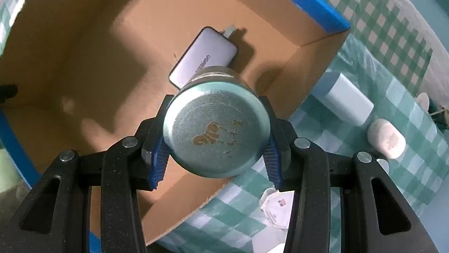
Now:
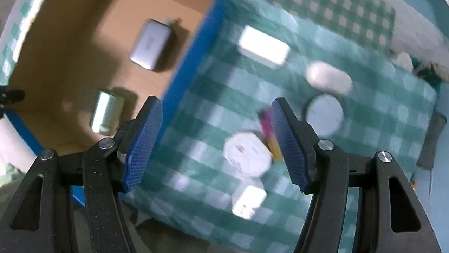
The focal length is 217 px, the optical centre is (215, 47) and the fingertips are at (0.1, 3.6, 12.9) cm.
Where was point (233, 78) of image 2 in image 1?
[294, 121]
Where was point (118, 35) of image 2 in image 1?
[151, 29]
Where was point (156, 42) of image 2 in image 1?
[211, 63]
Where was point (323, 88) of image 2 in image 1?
[381, 149]
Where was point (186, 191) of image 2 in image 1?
[203, 228]
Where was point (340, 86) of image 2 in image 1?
[395, 148]
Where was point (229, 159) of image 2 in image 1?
[265, 211]
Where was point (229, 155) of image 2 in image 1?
[267, 206]
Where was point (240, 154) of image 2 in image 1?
[279, 207]
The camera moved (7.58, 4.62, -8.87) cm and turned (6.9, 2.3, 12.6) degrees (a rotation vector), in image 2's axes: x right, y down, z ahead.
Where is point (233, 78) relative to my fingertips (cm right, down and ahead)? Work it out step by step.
In image 1: (294, 121)
Lens distortion: too large to triangulate
Estimated depth ~ 30.8 cm
Right of the camera = (x - centre x) * depth / focal length = (233 - 215) * 30.8 / 217 = 2.6 cm
Down from the camera = (y - centre y) * depth / focal length = (78 - 47) * 30.8 / 217 = 4.4 cm
Offset = (right, down, depth) - fingertips = (2.6, 4.4, 30.8) - (0.1, 3.6, 12.9) = (2.5, 0.8, 17.9) cm
Between the fingers? no
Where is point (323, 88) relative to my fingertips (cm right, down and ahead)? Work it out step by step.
In image 1: (381, 149)
Lens distortion: too large to triangulate
Estimated depth ~ 27.5 cm
Right of the camera ~ 15.2 cm
Down from the camera ~ 5.8 cm
Offset = (right, down, depth) - fingertips = (15.2, 5.8, 27.5) - (0.1, 3.6, 12.9) = (15.1, 2.2, 14.6) cm
Between the fingers? no
